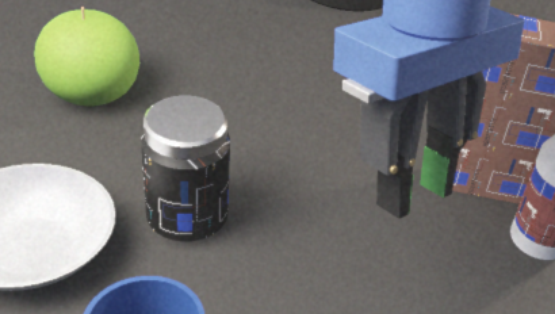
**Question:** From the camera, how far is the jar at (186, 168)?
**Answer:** That's 54.4 cm.

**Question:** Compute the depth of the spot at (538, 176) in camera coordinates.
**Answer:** Estimated at 57.1 cm.

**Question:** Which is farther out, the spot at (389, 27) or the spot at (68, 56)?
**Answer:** The spot at (68, 56).

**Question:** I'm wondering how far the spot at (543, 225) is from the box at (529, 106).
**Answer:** It's about 9.3 cm.

